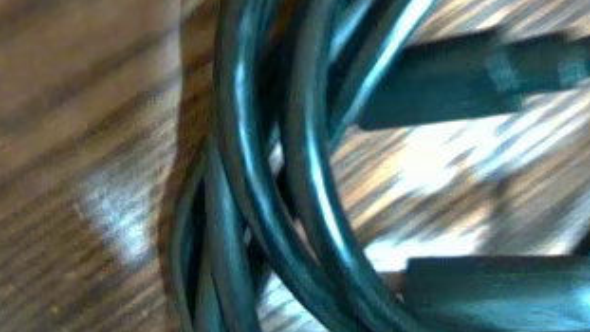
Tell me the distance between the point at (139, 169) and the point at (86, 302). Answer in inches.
approx 0.8 inches
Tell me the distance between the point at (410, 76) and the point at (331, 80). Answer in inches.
approx 0.4 inches
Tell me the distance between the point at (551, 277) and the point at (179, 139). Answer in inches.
approx 2.2 inches
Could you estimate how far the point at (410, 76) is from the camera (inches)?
Close to 3.2 inches.
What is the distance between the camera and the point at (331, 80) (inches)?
It's 3.2 inches away.
